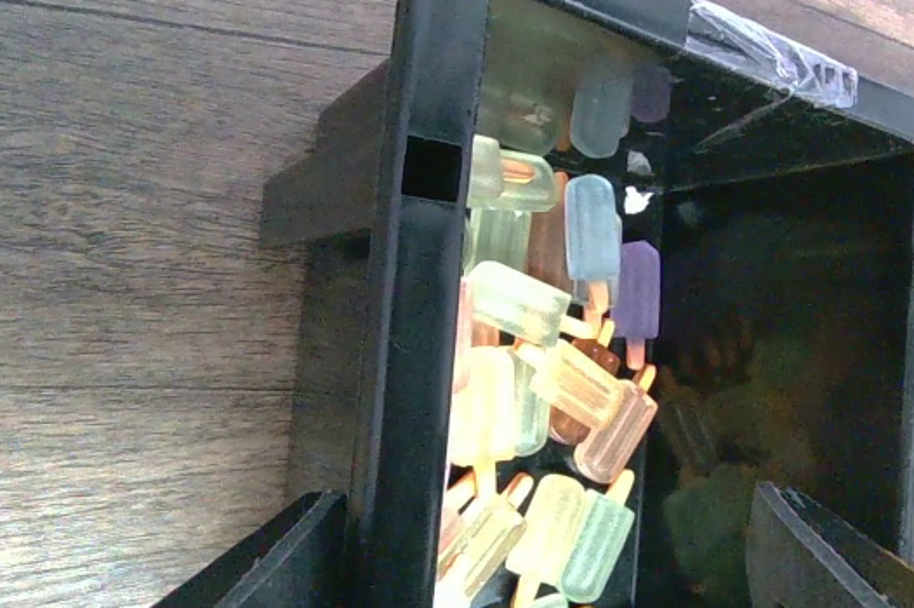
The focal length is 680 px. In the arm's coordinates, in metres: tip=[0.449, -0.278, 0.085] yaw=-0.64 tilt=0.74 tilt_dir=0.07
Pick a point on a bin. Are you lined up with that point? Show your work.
Bin: pixel (779, 176)
Where the gripper would land if lowered vertically: (371, 441)
Offset right in the picture: about 0.080 m
Offset up in the picture: about 0.061 m
Picture right, in the arm's axes = (cos(yaw), sin(yaw)) = (cos(-0.64), sin(-0.64)) = (0.802, -0.597)
Picture up, in the arm's axes = (-sin(yaw), cos(yaw)) = (0.597, 0.802)
Move = offset right * picture right + offset up * picture up = 0.080 * (0.802, -0.597) + 0.061 * (0.597, 0.802) = (0.101, 0.001) m
Target = tip + move = (0.449, -0.278) + (0.101, 0.001) = (0.550, -0.277) m
Length of the move = sqrt(0.101^2 + 0.001^2) = 0.101 m
Lined up (within 0.02 m)? 0.101 >= 0.02, so no
